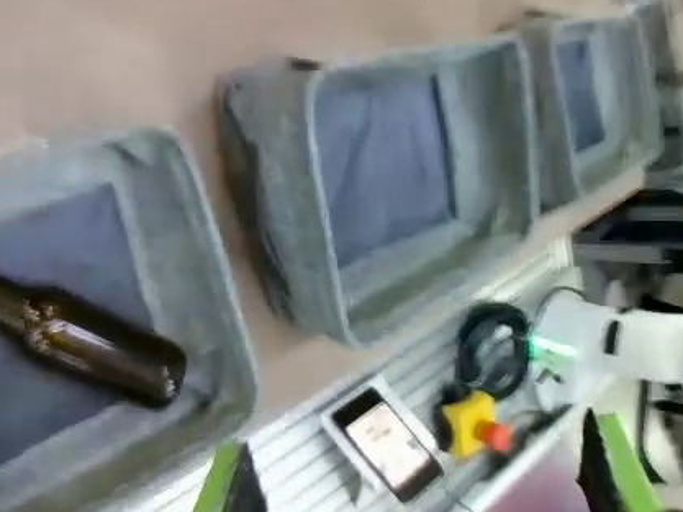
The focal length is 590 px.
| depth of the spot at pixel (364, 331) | 485 millimeters |
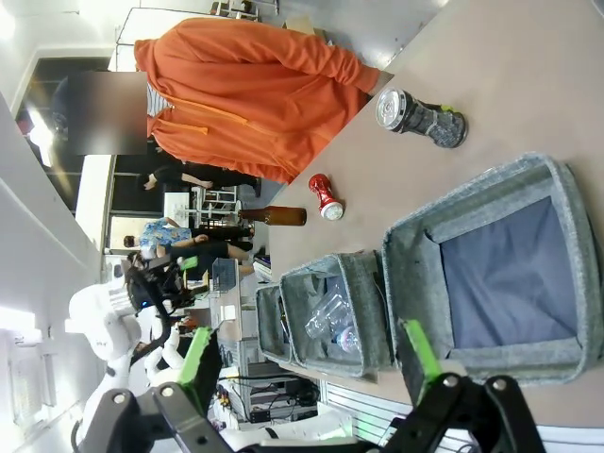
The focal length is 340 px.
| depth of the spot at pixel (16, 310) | 2038 millimeters |
